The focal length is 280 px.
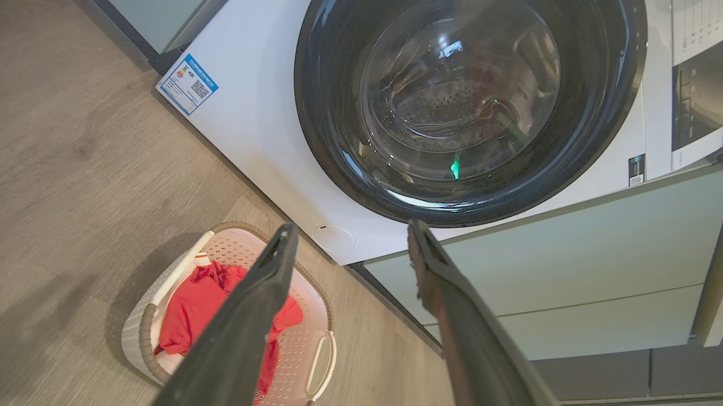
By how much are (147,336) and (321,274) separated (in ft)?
1.65

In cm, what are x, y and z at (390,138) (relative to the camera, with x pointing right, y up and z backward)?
(5.2, 10.0, -49.6)

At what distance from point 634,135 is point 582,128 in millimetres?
91

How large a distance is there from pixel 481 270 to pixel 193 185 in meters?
0.71

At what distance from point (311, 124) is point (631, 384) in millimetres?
1459

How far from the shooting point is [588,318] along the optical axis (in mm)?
840

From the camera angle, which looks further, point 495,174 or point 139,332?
point 495,174

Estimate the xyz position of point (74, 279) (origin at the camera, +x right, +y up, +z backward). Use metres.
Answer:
(-0.382, -0.114, -0.351)

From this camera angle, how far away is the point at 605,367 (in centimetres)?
100.7

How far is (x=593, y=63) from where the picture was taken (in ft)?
1.18

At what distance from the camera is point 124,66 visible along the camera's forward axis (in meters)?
0.50

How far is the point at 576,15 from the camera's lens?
337 millimetres

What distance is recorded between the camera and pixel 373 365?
2.709 feet

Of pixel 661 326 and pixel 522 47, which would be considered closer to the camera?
pixel 522 47

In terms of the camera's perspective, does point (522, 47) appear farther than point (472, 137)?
No

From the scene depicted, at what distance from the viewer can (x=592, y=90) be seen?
38.2 centimetres

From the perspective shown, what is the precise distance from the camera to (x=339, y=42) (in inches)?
14.96

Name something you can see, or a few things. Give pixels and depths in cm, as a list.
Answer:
- basket (142, 332): 28.3 cm
